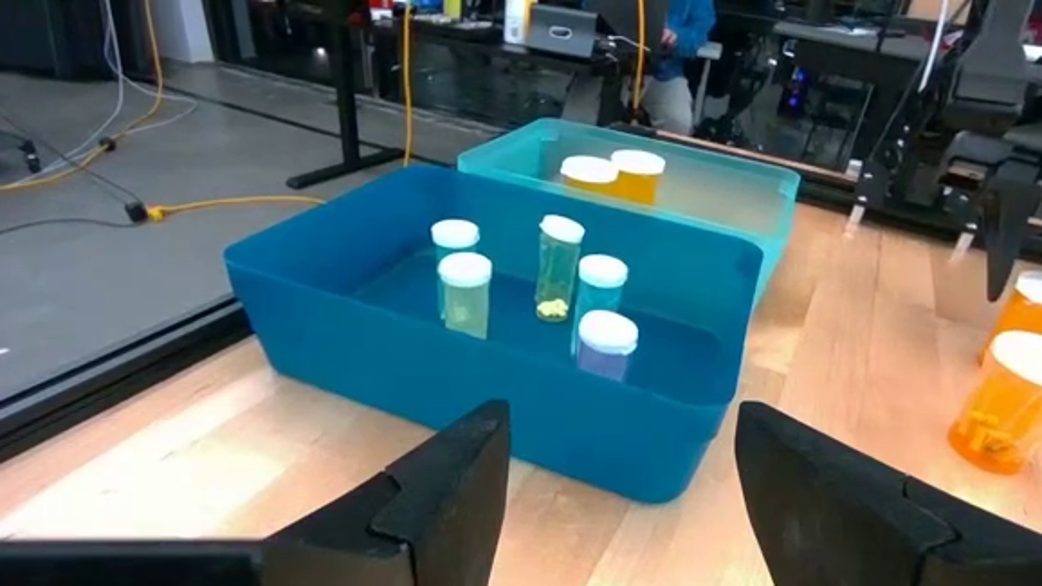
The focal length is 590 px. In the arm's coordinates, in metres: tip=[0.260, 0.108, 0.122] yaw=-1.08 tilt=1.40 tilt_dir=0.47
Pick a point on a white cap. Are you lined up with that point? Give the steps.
White cap: pixel (1032, 354)
Going straight down, the gripper lands: below the picture
Gap right in the picture: about 0.231 m
Gap up in the picture: about 0.163 m
Picture right, in the arm's axes = (cos(yaw), sin(yaw)) = (cos(-1.08), sin(-1.08)) = (0.471, -0.882)
Picture up, in the arm's axes = (-sin(yaw), cos(yaw)) = (0.882, 0.471)
Move = gap right * picture right + gap up * picture up = 0.231 * (0.471, -0.882) + 0.163 * (0.882, 0.471) = (0.253, -0.127) m
New position = tip + move = (0.260, 0.108) + (0.253, -0.127) = (0.513, -0.019) m
Length of the move = sqrt(0.253^2 + (-0.127)^2) = 0.283 m
Lined up (within 0.02 m)? 0.283 >= 0.02, so no
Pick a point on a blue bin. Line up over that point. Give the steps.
Blue bin: pixel (332, 273)
Going straight down, the gripper lands: below the picture
Gap right in the picture: about -0.147 m
Gap up in the picture: about 0.244 m
Picture right, in the arm's axes = (cos(yaw), sin(yaw)) = (cos(-1.08), sin(-1.08)) = (0.471, -0.882)
Picture up, in the arm's axes = (-sin(yaw), cos(yaw)) = (0.882, 0.471)
Move = gap right * picture right + gap up * picture up = -0.147 * (0.471, -0.882) + 0.244 * (0.882, 0.471) = (0.146, 0.245) m
New position = tip + move = (0.260, 0.108) + (0.146, 0.245) = (0.406, 0.353) m
Length of the move = sqrt(0.146^2 + 0.245^2) = 0.285 m
Already lined up (within 0.02 m)? 0.285 >= 0.02, so no
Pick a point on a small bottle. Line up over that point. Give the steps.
Small bottle: pixel (559, 242)
Going straight down, the gripper lands: below the picture
Gap right in the picture: about -0.010 m
Gap up in the picture: about 0.248 m
Picture right, in the arm's axes = (cos(yaw), sin(yaw)) = (cos(-1.08), sin(-1.08)) = (0.471, -0.882)
Picture up, in the arm's axes = (-sin(yaw), cos(yaw)) = (0.882, 0.471)
Move = gap right * picture right + gap up * picture up = -0.010 * (0.471, -0.882) + 0.248 * (0.882, 0.471) = (0.214, 0.126) m
New position = tip + move = (0.260, 0.108) + (0.214, 0.126) = (0.474, 0.234) m
Length of the move = sqrt(0.214^2 + 0.126^2) = 0.248 m
Already lined up (within 0.02 m)? 0.248 >= 0.02, so no
